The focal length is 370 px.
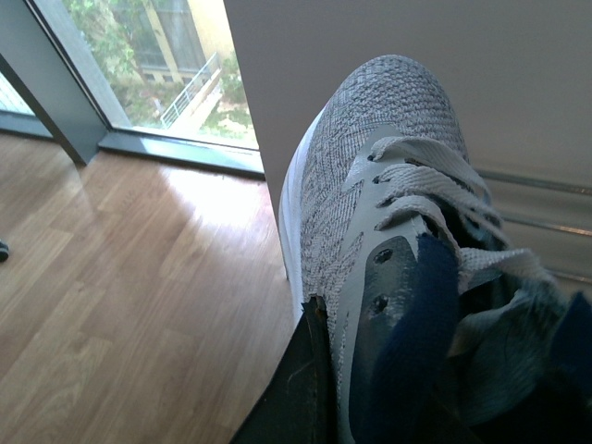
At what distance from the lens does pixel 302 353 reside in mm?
74

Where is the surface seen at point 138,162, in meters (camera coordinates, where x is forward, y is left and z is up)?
(1.450, 0.621, 0.255)

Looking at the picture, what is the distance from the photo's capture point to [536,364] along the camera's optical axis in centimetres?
9.1

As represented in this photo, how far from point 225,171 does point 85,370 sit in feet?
2.481

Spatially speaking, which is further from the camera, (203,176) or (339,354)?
(203,176)

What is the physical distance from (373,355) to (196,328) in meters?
0.993

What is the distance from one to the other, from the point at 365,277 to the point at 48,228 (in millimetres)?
1491

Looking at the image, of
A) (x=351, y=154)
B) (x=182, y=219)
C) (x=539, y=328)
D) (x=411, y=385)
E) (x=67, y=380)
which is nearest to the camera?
(x=411, y=385)

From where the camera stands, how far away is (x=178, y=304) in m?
1.033

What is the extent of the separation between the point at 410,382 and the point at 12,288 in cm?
141.1

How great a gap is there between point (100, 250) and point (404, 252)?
1.301 metres

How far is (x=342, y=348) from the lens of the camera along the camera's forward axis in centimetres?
7.4

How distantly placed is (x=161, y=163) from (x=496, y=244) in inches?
57.86

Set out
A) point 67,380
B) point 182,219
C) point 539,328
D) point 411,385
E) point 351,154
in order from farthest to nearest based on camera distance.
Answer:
point 182,219, point 67,380, point 351,154, point 539,328, point 411,385

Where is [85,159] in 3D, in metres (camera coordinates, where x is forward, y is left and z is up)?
(1.476, 0.847, 0.272)

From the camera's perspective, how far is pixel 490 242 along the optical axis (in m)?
0.101

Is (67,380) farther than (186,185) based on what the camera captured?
No

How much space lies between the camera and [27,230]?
4.212 feet

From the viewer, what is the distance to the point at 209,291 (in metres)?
1.048

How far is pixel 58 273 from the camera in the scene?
115.3 cm

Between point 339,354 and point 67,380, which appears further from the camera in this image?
point 67,380

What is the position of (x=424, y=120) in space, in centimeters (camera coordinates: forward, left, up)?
(14.4, -5.0, 4.2)

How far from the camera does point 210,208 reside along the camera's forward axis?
125.0 cm
